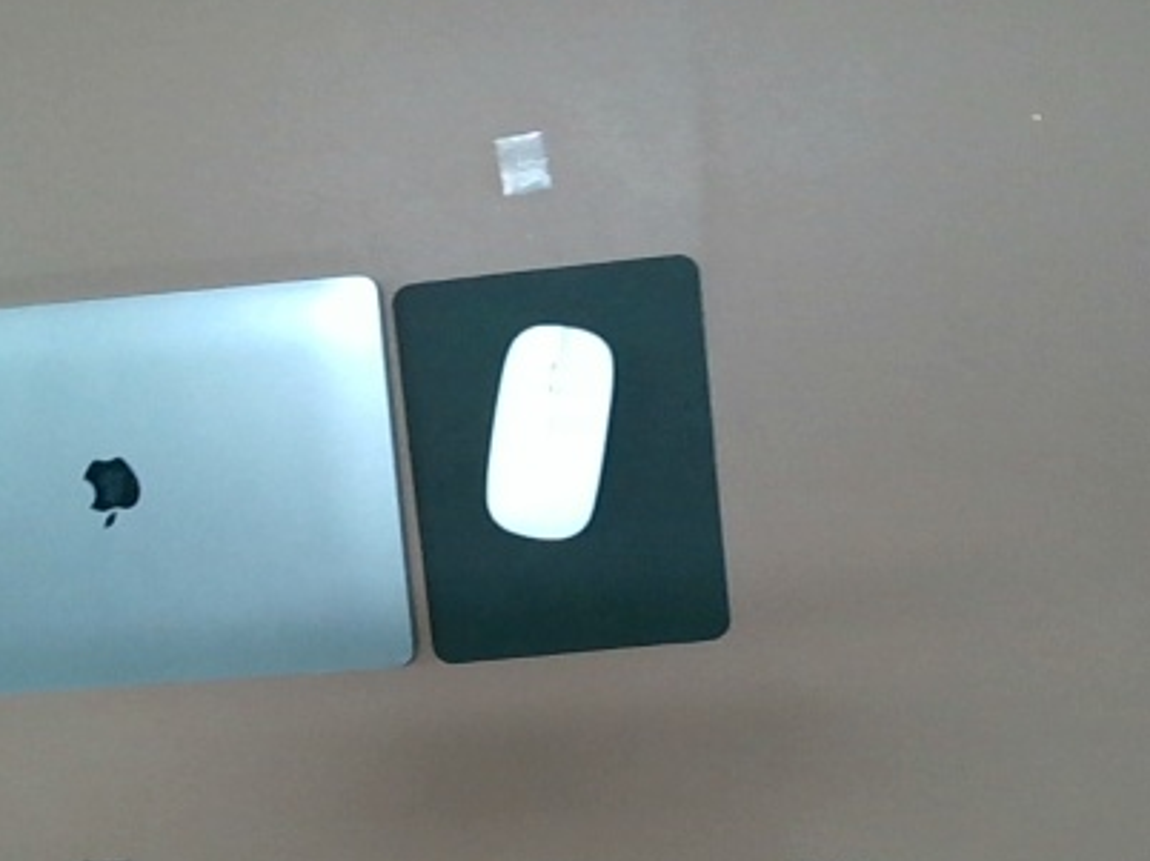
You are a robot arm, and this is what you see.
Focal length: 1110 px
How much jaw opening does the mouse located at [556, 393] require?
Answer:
To fit around the mouse located at [556, 393], the fingers should spread 0.060 m.
